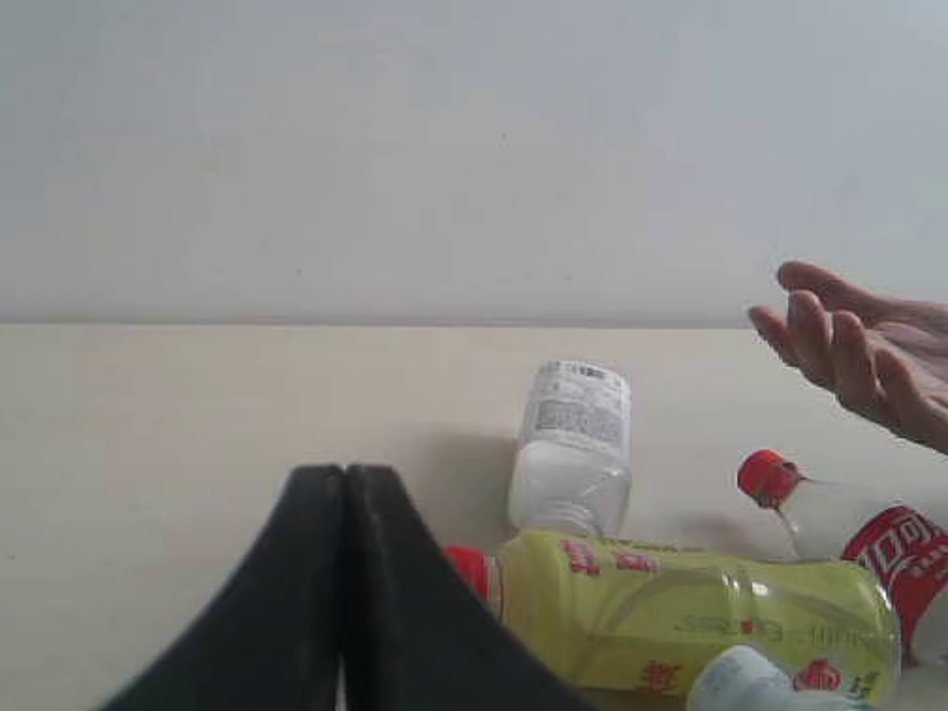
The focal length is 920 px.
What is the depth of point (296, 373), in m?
0.661
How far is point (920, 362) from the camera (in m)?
0.467
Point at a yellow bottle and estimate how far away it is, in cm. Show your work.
Pixel: (619, 616)
Opposite edges: (665, 693), (680, 549)
Size in pixels = √((680 − 665)² + (693 − 549)²) = 145 px
Physical size ≈ 5.8 cm
Depth = focal length × physical size / size in pixels = 920 × 5.8 / 145 = 36.8 cm
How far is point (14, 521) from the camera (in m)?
0.467
